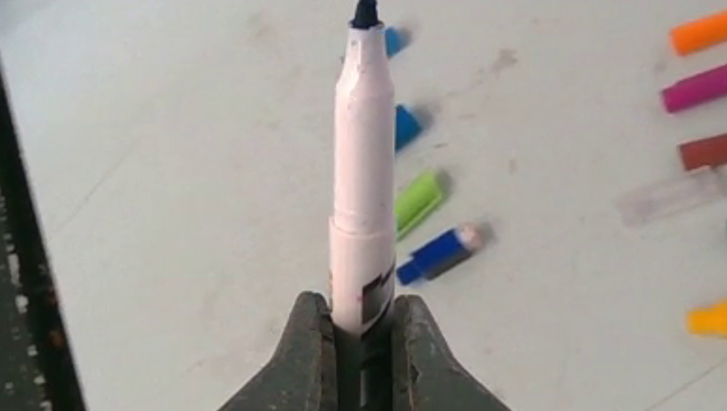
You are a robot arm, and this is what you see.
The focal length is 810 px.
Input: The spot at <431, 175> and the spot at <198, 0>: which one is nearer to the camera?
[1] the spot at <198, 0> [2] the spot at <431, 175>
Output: [2]
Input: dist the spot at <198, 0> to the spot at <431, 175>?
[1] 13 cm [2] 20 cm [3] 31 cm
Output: [2]
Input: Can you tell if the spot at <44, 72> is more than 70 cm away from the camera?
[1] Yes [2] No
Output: [2]
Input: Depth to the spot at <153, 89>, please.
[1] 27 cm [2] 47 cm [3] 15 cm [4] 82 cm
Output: [2]
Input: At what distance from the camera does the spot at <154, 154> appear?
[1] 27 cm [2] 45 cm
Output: [2]
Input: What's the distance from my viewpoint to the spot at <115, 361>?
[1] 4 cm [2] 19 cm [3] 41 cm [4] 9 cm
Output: [3]
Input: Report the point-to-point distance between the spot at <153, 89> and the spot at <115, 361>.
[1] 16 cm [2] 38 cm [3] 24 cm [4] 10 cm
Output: [1]
